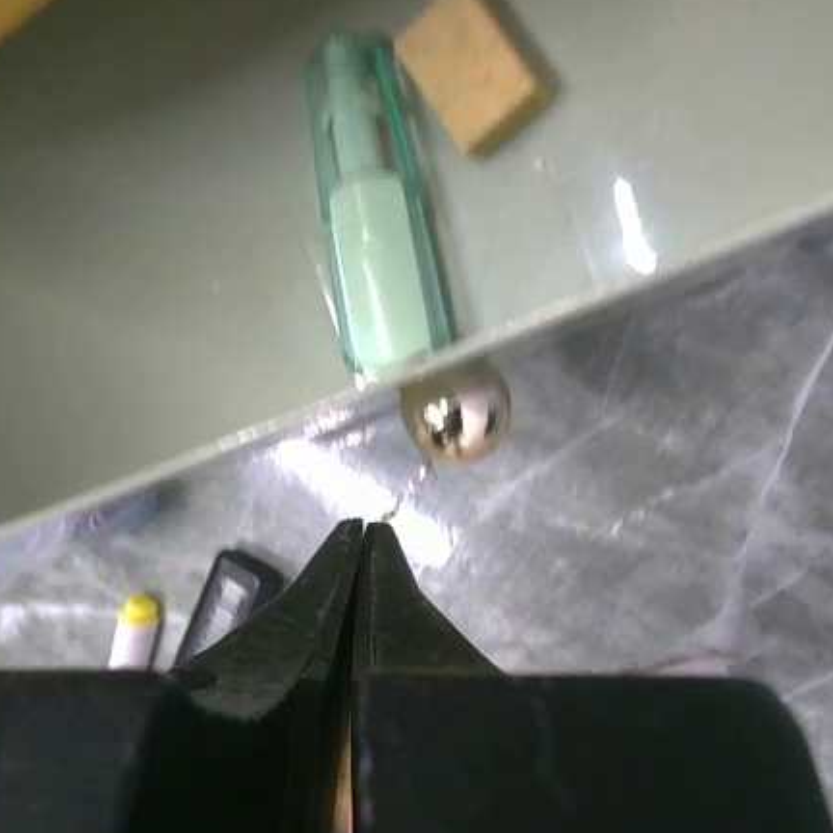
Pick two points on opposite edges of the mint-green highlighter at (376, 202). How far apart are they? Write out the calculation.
Actual size ≈ 2.6 cm
Endpoints: (323, 213), (423, 193)
Apparent size = √((423 - 323)² + (213 - 193)²) = 102 px
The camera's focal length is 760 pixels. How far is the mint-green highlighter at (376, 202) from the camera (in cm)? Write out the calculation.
Depth = focal length × actual size / apparent size = 760 × 2.6 / 102 = 19.4 cm
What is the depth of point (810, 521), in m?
0.189
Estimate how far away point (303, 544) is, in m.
0.241
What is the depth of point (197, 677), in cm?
7.3
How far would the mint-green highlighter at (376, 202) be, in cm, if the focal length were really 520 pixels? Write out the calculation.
Depth = focal length × actual size / apparent size = 520 × 2.6 / 102 = 13.3 cm
